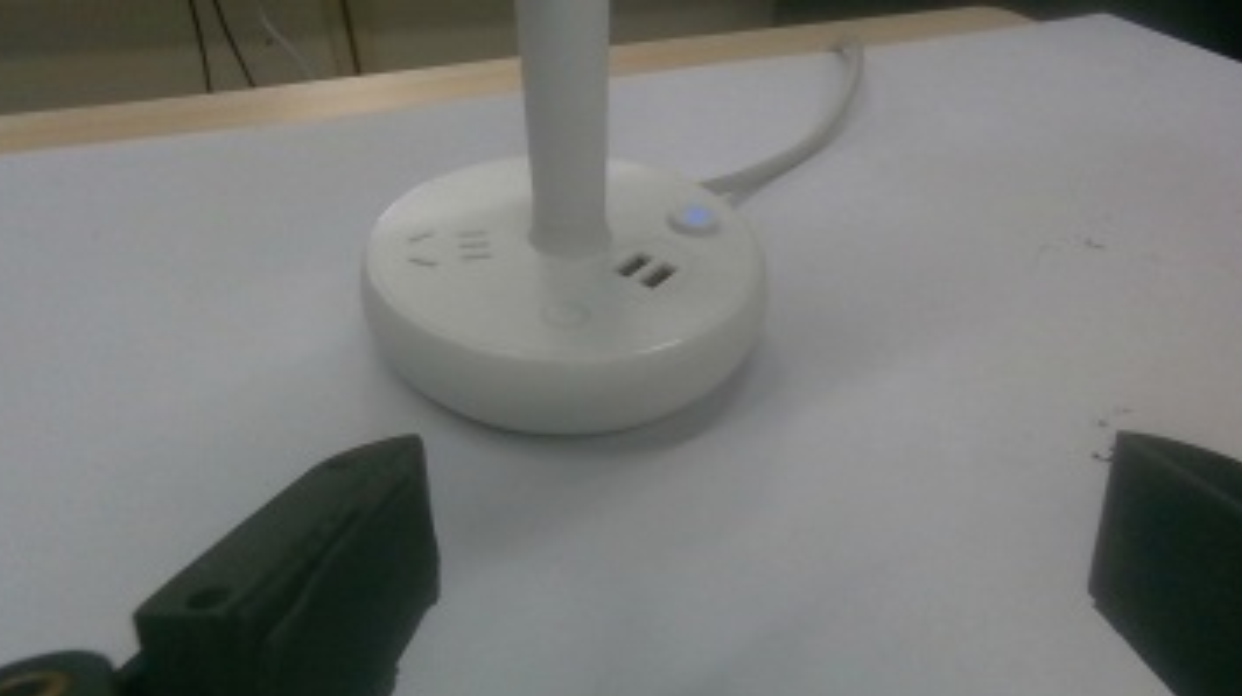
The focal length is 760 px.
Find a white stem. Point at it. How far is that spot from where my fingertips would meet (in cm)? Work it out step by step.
Where the fingertips would meet: pixel (754, 470), depth ~ 11.4 cm
White stem: pixel (579, 61), depth ~ 18.2 cm
Forward = object depth - fingertip depth = 18.2 - 11.4 = 6.8 cm
Right of the fingertips ~ -3.6 cm
Down from the fingertips ~ -9.4 cm
Total distance = sqrt(forward**2 + right**2 + down**2) = sqrt(6.8**2 + (-3.6)**2 + (-9.4)**2) = 12.1 cm
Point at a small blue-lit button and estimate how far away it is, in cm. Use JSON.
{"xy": [690, 218], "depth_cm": 23.4}
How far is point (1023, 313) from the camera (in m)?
0.269
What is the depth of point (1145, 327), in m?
0.270
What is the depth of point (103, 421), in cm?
19.5
